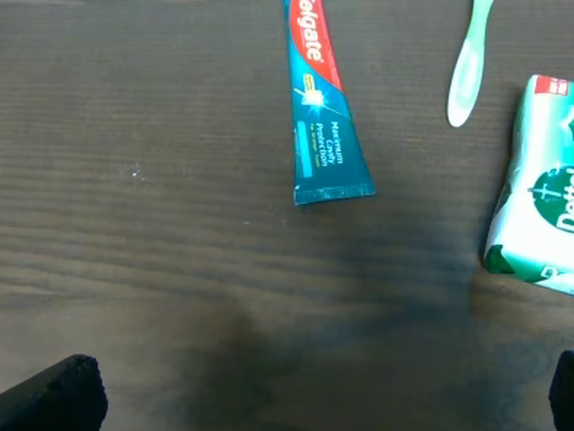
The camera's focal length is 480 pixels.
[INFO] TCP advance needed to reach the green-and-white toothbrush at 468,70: 6 inches.
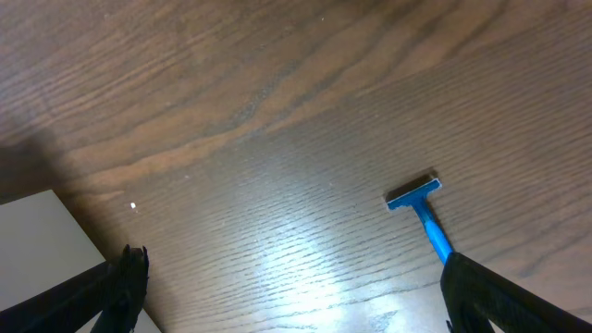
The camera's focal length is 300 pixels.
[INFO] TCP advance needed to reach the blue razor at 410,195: 5 inches.
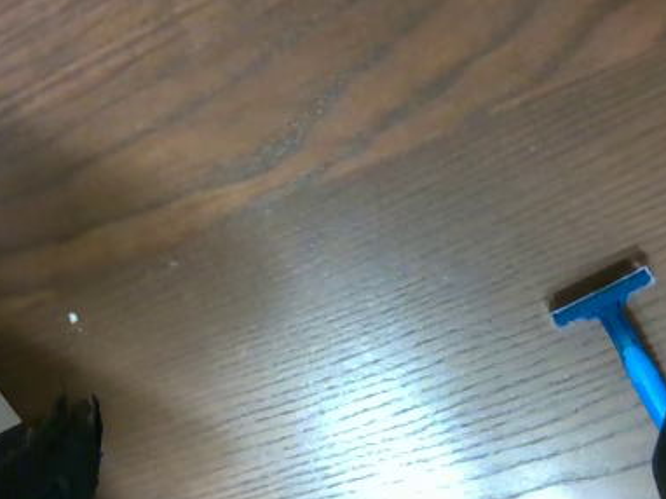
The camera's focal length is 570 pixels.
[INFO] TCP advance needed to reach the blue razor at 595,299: 5 inches.
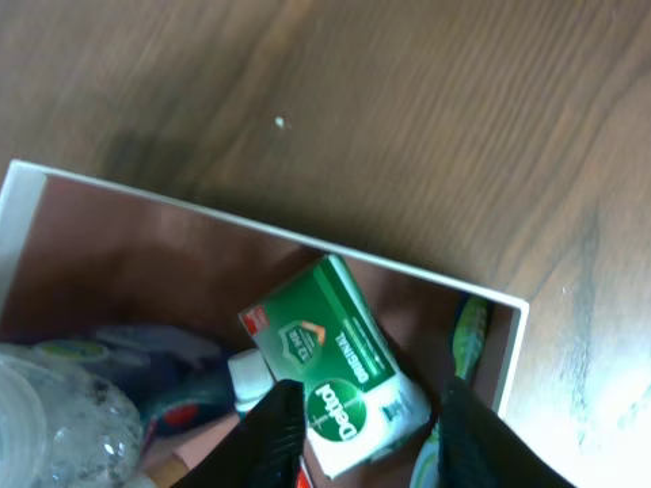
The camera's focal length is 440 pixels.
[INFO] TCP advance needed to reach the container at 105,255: 5 inches.
